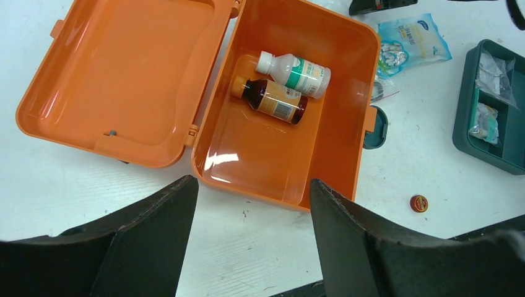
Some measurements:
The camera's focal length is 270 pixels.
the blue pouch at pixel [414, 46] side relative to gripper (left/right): right
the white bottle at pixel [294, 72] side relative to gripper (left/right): right
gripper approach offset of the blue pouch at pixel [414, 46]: 34 cm
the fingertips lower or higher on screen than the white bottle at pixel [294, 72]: lower
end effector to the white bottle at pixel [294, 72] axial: 23 cm
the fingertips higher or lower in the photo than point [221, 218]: higher
